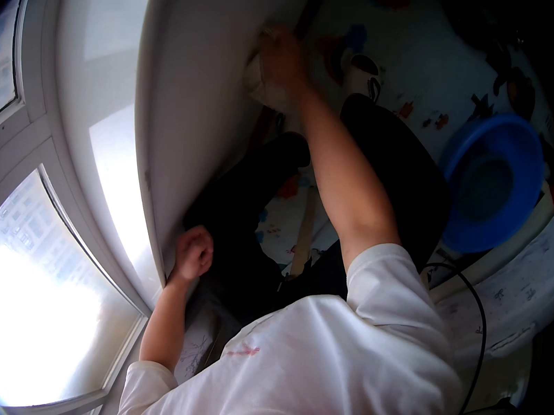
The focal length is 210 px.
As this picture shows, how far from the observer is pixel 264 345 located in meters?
0.20

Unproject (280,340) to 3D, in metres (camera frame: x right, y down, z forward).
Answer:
(0.006, 0.145, 0.199)

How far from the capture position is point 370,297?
0.18 metres

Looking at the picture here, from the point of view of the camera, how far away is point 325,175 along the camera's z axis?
0.27 m

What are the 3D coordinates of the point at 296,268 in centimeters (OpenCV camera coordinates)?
(5.7, 17.1, 58.3)

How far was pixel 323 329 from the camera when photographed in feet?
0.61

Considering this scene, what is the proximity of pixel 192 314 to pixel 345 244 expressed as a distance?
3.821ft

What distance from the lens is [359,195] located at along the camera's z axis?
245 mm

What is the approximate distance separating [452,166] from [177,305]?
738mm

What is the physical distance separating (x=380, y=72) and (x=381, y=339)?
65.7 cm

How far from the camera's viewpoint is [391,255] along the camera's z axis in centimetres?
19.7

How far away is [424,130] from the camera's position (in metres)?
0.54

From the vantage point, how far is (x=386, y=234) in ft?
0.74

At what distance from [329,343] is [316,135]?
0.799 feet

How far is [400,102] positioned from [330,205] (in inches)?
20.12

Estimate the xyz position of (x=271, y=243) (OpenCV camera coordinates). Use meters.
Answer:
(-0.028, 0.194, 1.118)

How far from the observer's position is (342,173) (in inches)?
9.96
